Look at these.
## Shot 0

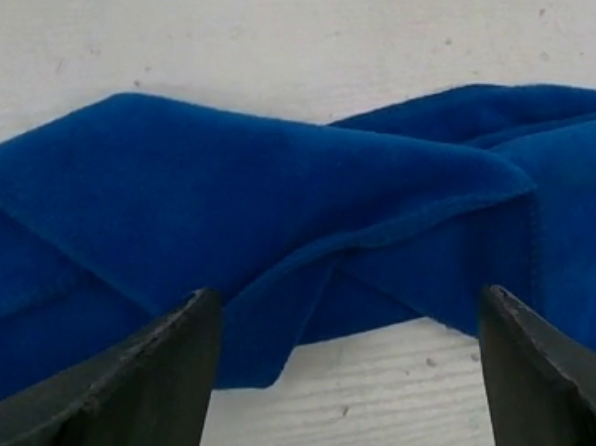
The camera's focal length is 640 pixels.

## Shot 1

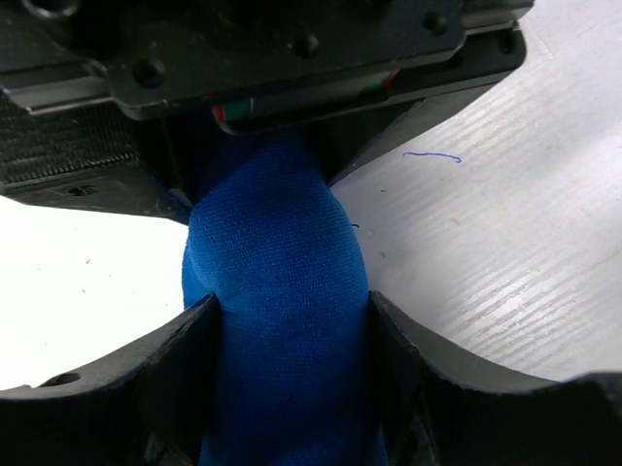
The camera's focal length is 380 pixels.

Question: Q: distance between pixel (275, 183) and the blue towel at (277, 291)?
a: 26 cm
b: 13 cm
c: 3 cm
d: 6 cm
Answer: c

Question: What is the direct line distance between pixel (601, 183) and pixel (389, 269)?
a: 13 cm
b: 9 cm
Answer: b

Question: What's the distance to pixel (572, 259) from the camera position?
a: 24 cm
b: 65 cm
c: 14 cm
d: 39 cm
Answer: c

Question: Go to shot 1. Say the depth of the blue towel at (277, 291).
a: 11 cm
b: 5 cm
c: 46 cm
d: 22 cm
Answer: a

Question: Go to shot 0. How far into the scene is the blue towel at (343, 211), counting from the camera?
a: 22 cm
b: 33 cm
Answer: a

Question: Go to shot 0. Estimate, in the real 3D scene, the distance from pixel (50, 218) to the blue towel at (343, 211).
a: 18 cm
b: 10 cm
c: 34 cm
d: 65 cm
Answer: b

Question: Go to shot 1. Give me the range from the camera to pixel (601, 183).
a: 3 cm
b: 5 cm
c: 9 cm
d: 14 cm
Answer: d

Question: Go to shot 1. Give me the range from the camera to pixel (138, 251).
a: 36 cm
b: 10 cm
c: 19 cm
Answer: c

